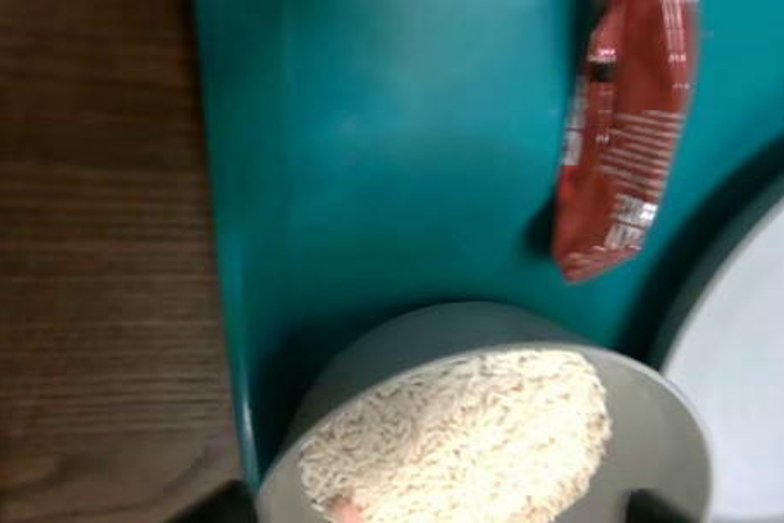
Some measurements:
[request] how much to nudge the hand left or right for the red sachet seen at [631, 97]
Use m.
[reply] right: 0.043
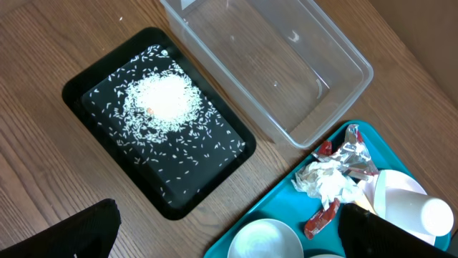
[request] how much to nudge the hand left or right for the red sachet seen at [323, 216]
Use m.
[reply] right: 0.164
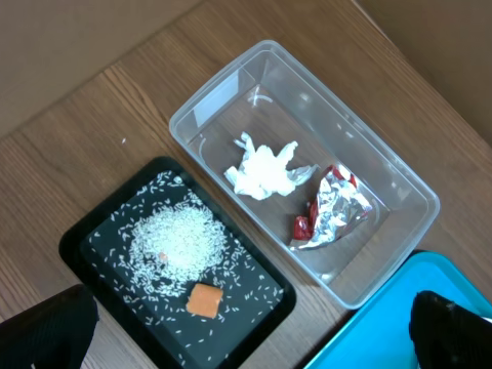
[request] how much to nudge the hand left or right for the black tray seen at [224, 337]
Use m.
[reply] left: 0.039
